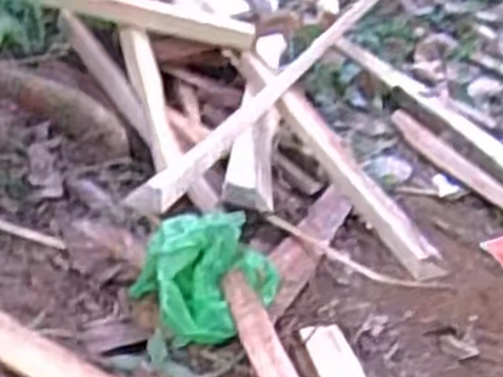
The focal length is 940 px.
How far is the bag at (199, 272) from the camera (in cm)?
105.2
